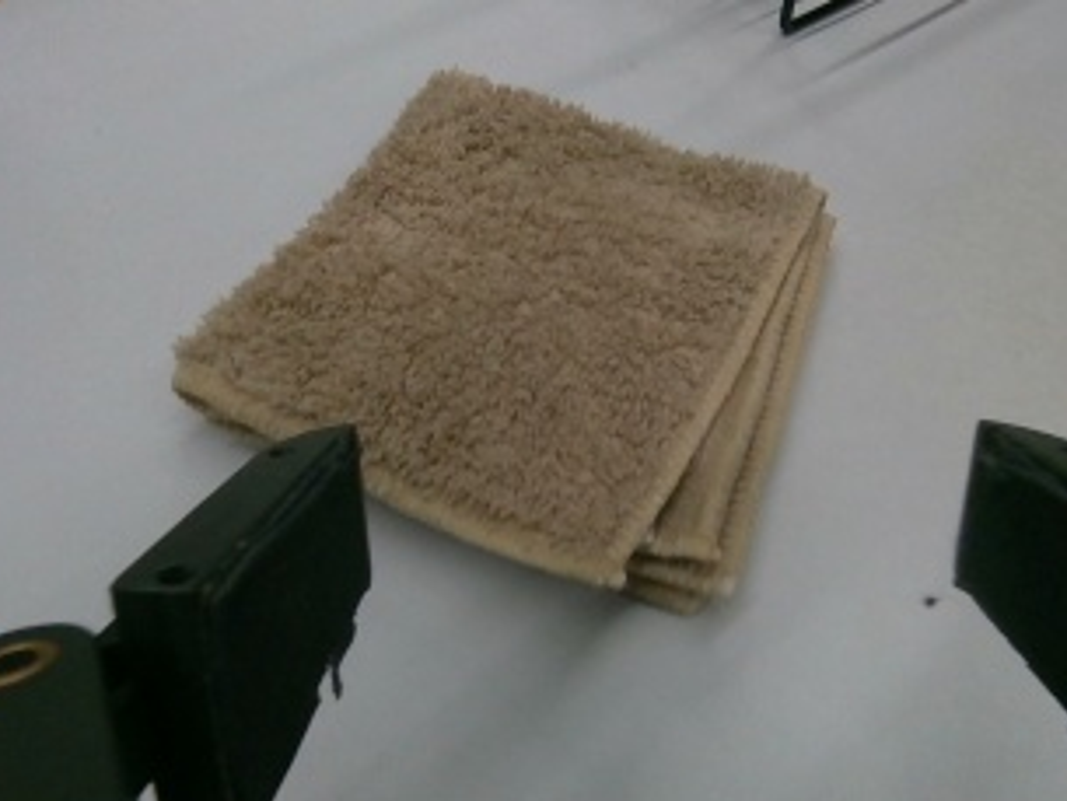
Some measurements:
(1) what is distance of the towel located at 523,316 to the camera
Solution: Approximately 18.4 cm.
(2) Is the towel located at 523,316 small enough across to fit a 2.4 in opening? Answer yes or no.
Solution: No.
